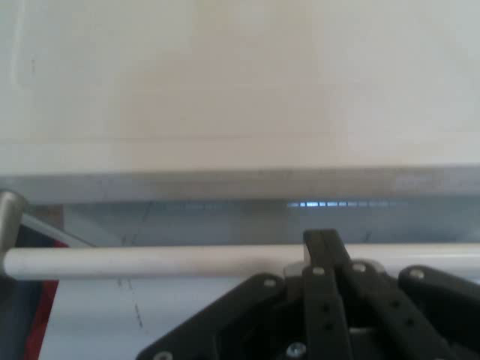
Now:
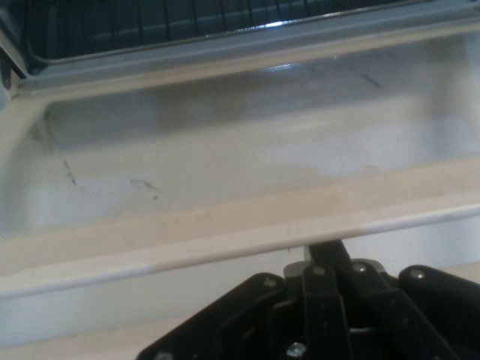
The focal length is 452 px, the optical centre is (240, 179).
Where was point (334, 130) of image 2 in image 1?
hidden
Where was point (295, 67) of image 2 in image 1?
hidden
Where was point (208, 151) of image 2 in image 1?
hidden
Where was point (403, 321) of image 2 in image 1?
on the gripper
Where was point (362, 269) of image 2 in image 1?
on the gripper
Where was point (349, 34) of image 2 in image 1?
[356, 241]
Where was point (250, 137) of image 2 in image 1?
hidden
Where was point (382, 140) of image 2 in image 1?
hidden
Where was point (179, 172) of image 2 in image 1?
hidden
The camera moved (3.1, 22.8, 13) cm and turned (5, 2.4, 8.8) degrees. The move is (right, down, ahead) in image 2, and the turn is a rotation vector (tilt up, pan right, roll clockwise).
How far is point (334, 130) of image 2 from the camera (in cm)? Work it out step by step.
Match in image 1: hidden, so can't triangulate
Depth by eye ≈ 38.2 cm
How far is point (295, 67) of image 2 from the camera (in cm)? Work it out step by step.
Match in image 1: hidden, so can't triangulate
Depth by eye ≈ 40.8 cm
